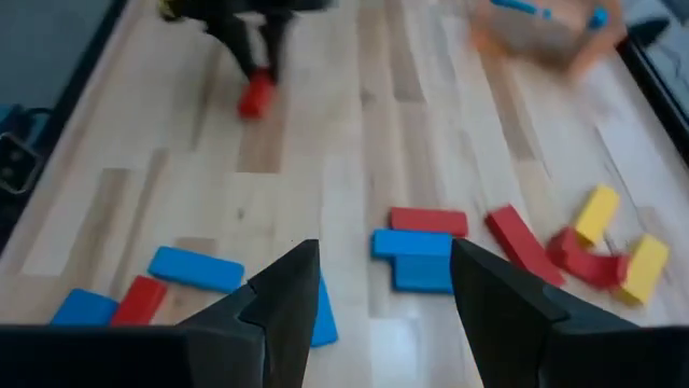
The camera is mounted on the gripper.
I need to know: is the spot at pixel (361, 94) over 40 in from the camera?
No.
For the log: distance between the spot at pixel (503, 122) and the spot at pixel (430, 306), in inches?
10.1 in.
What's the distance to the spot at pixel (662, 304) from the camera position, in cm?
33.3 cm.
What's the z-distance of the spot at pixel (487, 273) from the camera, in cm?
8.2 cm.
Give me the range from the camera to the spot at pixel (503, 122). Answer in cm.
43.7 cm.
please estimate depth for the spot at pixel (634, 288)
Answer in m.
0.321 m.
